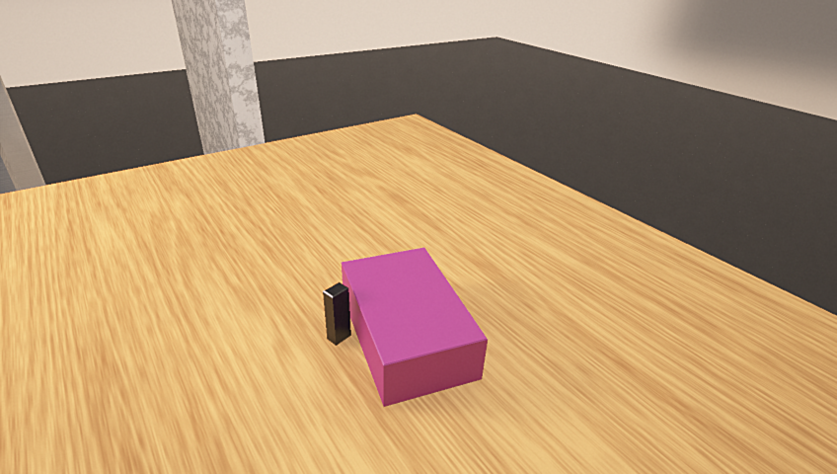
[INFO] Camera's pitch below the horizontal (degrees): 32
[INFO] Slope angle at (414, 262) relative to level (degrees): 0
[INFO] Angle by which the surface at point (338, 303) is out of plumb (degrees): 0
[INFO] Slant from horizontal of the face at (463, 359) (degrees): 90
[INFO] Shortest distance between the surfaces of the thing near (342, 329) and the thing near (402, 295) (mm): 4
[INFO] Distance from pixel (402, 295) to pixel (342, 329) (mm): 56
